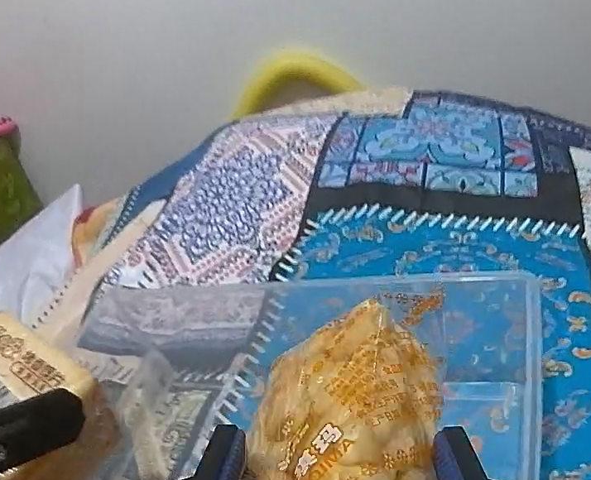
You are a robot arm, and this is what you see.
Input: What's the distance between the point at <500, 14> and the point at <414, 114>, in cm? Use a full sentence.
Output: From the point at <500, 14> to the point at <414, 114> it is 80.8 cm.
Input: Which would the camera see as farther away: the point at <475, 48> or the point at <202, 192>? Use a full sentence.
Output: Ranking the point at <475, 48> and the point at <202, 192> by depth, the farther comes out as the point at <475, 48>.
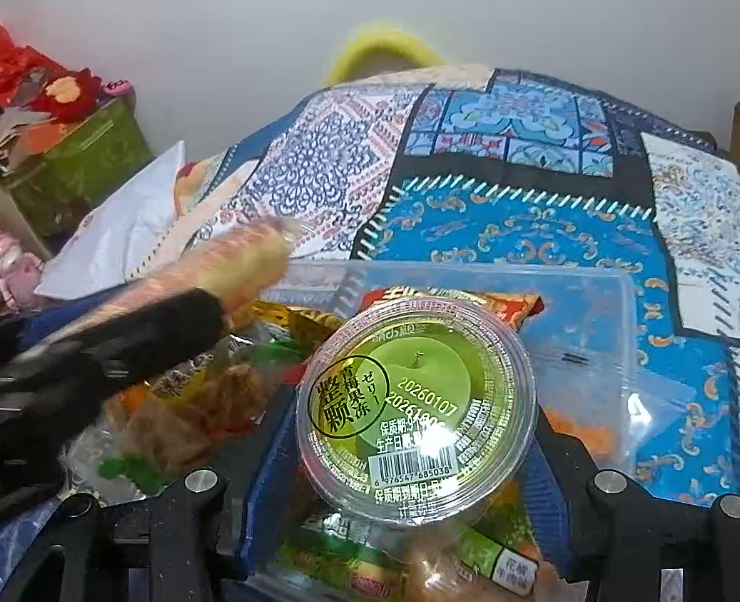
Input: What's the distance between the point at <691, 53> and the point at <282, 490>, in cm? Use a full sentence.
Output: From the point at <691, 53> to the point at <282, 490> it is 138.9 cm.
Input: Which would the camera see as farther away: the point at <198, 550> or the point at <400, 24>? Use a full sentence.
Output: Ranking the point at <198, 550> and the point at <400, 24> by depth, the farther comes out as the point at <400, 24>.
